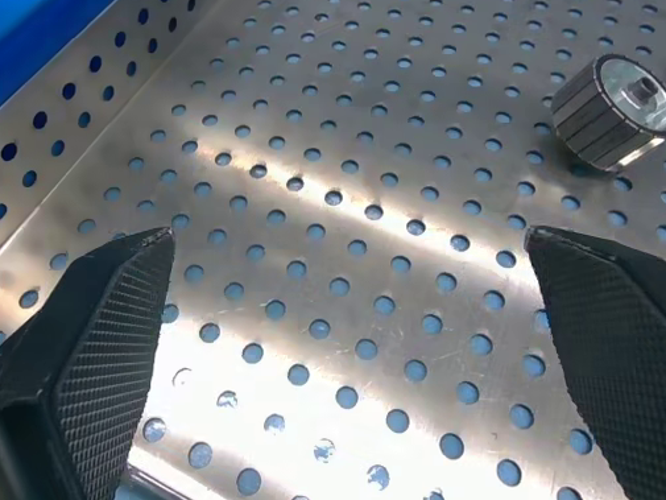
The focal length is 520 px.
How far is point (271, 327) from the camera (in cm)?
17.0
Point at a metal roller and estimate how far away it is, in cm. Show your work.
Pixel: (616, 112)
Endpoints: (581, 71), (643, 154)
Apparent span = √((643 - 581)² + (154 - 71)²) = 104 px
True span ≈ 3.7 cm
Depth = focal length × true span / apparent span = 520 × 3.7 / 104 = 18.5 cm
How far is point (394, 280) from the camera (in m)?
0.178
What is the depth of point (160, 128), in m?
0.221
